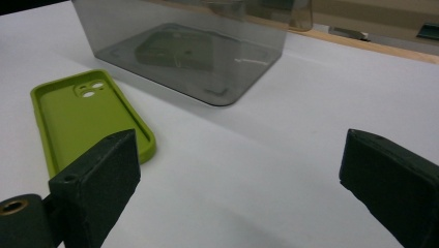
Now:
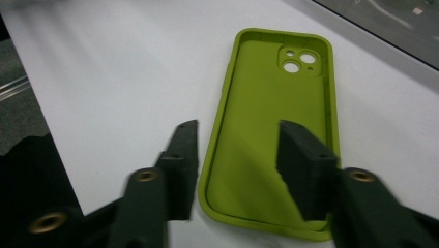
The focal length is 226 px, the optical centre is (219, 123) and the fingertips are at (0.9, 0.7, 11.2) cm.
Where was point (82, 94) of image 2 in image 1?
out of view
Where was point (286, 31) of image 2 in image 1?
[71, 75]
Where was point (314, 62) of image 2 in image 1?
[102, 85]
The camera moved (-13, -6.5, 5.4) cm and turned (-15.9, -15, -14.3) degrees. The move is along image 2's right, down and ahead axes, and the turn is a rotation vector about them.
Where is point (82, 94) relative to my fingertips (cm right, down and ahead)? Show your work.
Match in image 1: out of view, so can't triangulate
Estimated depth ≈ 17.4 cm
Right of the camera = (x − centre x) × depth / focal length = (82 − 219) × 17.4 / 226 = -10.5 cm
Down from the camera = (y − centre y) × depth / focal length = (94 − 123) × 17.4 / 226 = -2.2 cm
Offset = (right, down, depth) − fingertips = (-10.5, -2.2, 17.4) − (0.9, 0.7, 11.2) = (-11.4, -2.9, 6.2) cm
Is that point where the fingertips would close? no
